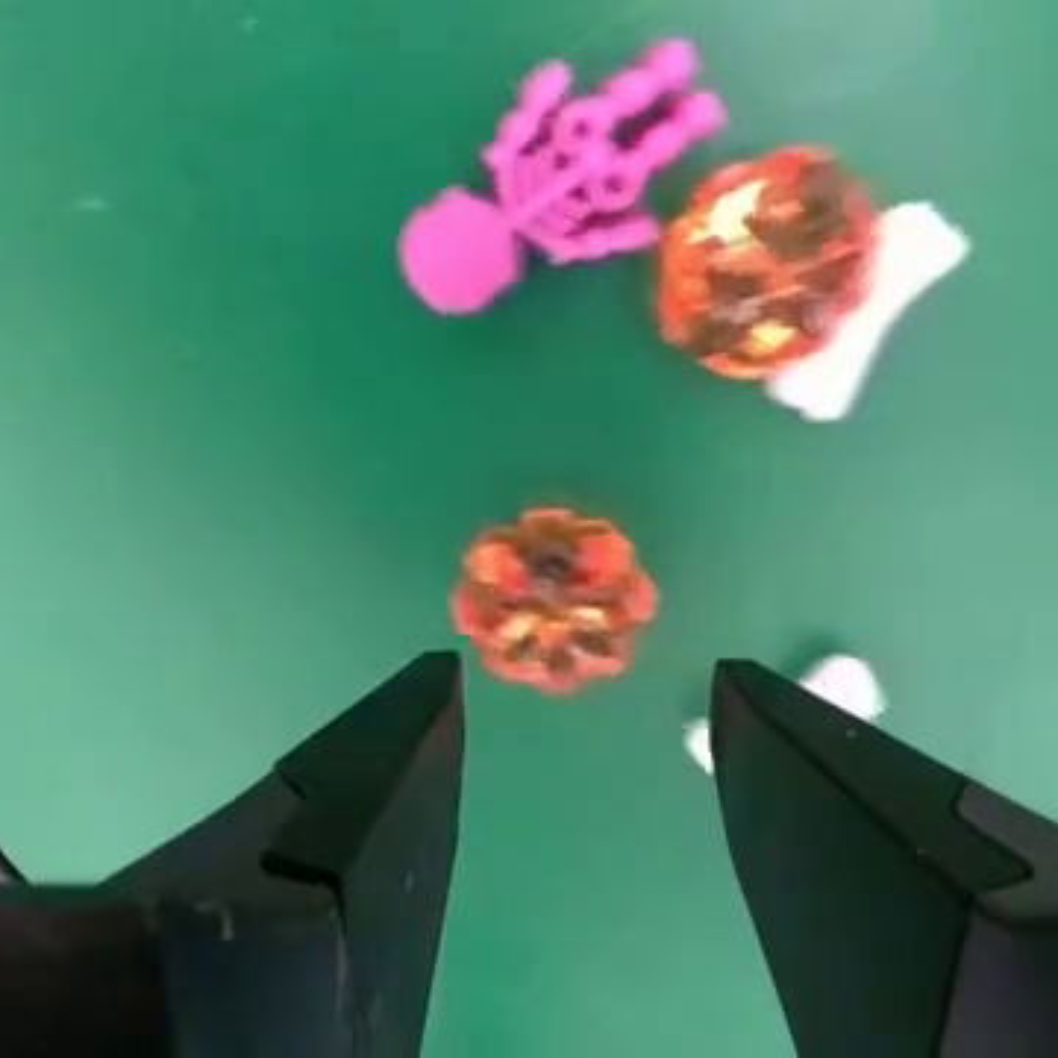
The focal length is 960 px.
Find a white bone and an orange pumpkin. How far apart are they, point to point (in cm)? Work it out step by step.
White bone: at (883, 289), depth ≈ 9.5 cm
Orange pumpkin: at (553, 598), depth ≈ 10.5 cm
Gap across the image ≈ 4.6 cm
Depth gap = 10.5 - 9.5 = 1.0 cm
Distance = sqrt(gap across the image^2 + depth gap^2) = sqrt(4.6^2 + 1.0^2) = 4.7 cm
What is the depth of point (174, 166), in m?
0.094
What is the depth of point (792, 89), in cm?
9.1
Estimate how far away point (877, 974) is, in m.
0.069
